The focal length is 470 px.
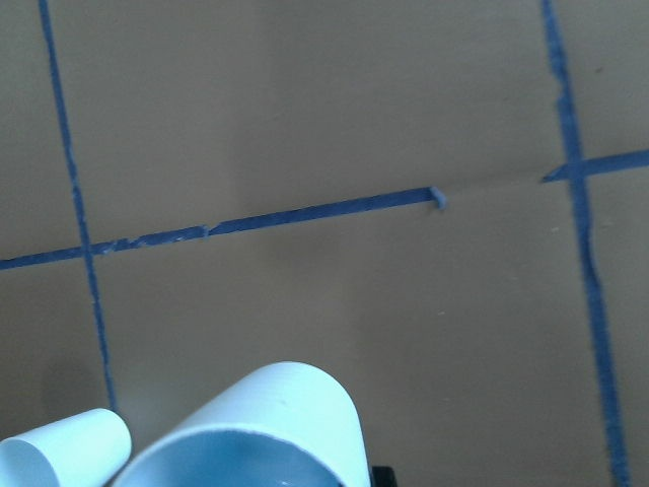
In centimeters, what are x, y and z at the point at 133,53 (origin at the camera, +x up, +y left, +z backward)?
(15.7, 16.0, -38.9)

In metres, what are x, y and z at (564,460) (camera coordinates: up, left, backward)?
(-0.144, -0.157, -0.308)

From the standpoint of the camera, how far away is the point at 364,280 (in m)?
0.342

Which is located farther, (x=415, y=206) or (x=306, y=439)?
(x=415, y=206)

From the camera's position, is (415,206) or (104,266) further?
(104,266)

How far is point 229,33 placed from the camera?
360mm

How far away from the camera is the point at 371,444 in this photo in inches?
13.78

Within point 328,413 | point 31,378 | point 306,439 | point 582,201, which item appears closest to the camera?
point 306,439

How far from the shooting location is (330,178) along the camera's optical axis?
34.4 centimetres

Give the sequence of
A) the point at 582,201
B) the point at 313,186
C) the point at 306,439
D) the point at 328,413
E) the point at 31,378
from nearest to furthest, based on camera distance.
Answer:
the point at 306,439
the point at 328,413
the point at 582,201
the point at 313,186
the point at 31,378

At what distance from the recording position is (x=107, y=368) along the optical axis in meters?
0.424

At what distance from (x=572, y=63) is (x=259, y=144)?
218 mm

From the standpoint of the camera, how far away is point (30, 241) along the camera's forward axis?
1.447 feet

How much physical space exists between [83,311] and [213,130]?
209 mm

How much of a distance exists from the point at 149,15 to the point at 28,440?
342 mm

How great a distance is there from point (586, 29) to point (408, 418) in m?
0.281

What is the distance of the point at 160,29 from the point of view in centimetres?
37.9

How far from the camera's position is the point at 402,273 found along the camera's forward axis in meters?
0.333

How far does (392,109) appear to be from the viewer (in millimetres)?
326

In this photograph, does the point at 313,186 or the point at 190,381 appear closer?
the point at 313,186

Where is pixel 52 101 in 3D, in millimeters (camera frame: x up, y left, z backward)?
(126, 246, -420)

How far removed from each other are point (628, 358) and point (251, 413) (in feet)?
0.886

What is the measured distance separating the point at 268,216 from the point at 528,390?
8.68 inches
